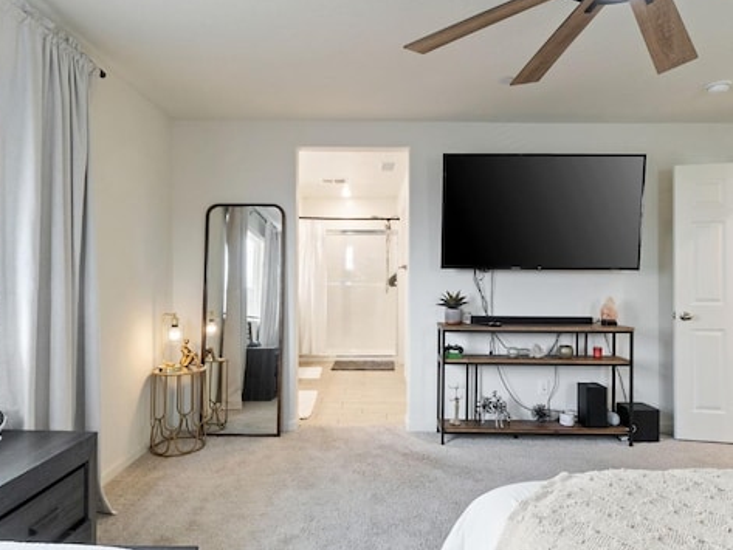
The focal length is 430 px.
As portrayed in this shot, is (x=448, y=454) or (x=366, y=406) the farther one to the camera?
(x=366, y=406)

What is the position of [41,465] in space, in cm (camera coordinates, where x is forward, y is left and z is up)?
(141, 106, -62)

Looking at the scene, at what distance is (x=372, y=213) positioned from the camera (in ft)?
21.0

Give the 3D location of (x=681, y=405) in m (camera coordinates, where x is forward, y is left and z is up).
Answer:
(3.15, -2.36, -0.98)

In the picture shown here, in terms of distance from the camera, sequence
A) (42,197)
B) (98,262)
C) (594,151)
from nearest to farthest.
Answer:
(42,197), (98,262), (594,151)

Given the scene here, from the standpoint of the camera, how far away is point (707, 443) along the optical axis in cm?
306

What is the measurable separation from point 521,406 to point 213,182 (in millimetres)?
3038

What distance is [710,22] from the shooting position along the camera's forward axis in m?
2.07

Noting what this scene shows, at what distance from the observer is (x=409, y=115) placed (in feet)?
10.7

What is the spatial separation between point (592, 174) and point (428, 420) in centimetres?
223

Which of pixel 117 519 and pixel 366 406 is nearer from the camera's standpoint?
pixel 117 519

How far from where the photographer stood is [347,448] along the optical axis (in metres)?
3.00

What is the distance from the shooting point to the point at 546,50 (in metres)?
1.72

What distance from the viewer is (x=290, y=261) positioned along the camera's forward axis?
3434 mm

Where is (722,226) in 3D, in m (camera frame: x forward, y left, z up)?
(3.15, -2.65, 0.35)

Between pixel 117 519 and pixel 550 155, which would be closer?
pixel 117 519

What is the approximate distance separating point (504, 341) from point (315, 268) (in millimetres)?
3521

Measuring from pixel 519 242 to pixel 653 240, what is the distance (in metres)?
1.18

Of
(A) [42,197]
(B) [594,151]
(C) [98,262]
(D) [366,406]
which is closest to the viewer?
(A) [42,197]

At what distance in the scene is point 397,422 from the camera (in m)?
3.58

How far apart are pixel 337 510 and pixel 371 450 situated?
811mm

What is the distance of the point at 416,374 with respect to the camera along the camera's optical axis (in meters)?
3.38

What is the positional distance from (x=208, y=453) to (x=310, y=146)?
2389mm
